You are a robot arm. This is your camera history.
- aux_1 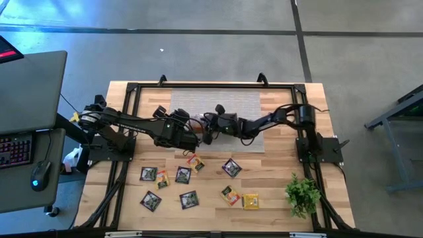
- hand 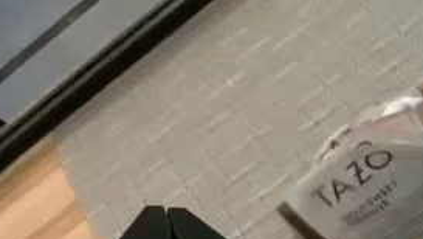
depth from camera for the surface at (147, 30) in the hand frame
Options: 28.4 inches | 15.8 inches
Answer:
15.8 inches
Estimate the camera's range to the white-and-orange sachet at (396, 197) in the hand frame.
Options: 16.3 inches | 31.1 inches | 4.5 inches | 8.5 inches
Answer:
8.5 inches
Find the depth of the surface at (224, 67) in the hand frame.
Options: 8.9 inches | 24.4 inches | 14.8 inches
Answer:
14.8 inches
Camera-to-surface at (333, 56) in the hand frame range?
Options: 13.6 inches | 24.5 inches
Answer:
13.6 inches
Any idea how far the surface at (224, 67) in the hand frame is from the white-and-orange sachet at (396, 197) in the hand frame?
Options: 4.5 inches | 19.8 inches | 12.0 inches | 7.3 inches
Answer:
7.3 inches
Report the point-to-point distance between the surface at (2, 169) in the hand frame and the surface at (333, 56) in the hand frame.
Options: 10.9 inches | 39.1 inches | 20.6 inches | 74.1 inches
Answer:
10.9 inches
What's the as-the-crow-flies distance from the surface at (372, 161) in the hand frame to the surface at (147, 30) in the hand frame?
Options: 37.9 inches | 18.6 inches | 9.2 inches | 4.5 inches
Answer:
9.2 inches
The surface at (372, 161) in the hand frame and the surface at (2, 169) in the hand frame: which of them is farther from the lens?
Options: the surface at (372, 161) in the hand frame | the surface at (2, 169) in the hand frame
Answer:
the surface at (2, 169) in the hand frame
